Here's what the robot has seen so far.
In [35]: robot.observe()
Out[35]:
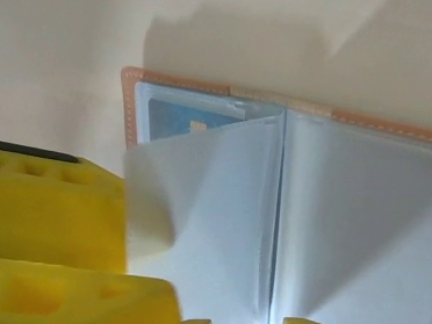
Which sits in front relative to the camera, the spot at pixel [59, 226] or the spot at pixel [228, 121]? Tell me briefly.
The spot at pixel [59, 226] is the nearer one.
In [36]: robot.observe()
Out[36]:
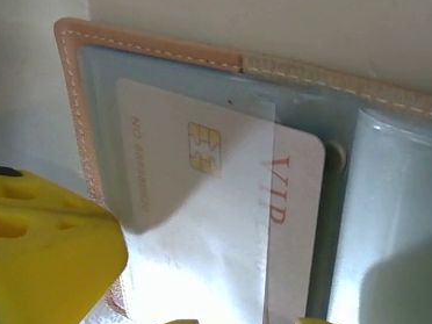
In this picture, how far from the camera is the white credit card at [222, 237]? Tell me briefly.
It's about 0.109 m away.
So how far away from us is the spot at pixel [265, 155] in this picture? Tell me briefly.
I'd say 0.091 m.
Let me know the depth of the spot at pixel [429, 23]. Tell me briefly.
Roughly 0.068 m.
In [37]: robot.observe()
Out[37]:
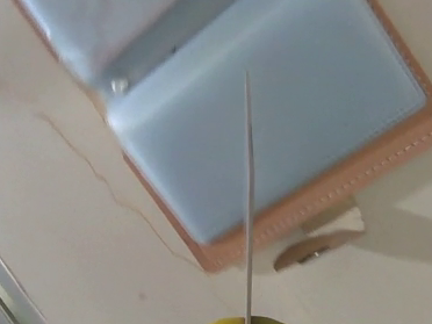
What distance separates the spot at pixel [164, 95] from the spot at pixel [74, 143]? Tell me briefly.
It's about 0.050 m.
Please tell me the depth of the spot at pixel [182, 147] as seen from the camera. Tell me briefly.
Somewhere near 0.164 m.
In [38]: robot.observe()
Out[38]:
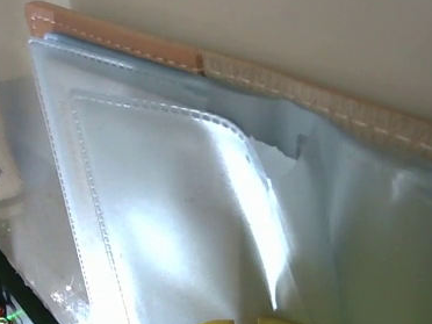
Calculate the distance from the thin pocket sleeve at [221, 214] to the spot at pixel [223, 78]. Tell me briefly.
That's roughly 0.026 m.
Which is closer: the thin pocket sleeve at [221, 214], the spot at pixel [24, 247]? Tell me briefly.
The thin pocket sleeve at [221, 214] sits closer.
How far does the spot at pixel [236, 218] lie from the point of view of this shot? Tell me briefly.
0.082 m or so.
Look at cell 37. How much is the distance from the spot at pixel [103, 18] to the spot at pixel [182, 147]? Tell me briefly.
It comes to 0.052 m.
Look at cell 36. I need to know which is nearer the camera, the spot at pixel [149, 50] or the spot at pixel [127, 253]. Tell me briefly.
Going with the spot at pixel [149, 50].
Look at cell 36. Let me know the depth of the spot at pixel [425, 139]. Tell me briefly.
0.068 m.
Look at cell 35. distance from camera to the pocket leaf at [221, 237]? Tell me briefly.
Depth: 0.148 m.
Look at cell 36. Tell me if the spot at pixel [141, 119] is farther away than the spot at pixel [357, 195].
Yes
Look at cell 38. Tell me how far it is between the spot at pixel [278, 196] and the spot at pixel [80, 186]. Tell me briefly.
About 0.083 m apart.
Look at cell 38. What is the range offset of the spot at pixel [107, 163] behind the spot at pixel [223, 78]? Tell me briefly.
0.042 m more distance.
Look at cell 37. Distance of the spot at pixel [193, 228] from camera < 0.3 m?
Yes
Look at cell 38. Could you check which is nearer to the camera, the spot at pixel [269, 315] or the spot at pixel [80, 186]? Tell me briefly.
The spot at pixel [269, 315] is nearer the lens.
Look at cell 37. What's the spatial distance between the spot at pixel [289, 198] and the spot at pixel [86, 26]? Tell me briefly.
About 0.093 m.
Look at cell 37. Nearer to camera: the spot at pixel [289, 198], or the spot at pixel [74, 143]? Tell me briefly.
The spot at pixel [289, 198] is closer.
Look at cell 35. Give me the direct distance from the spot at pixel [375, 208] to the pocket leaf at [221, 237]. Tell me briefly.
That's roughly 0.049 m.
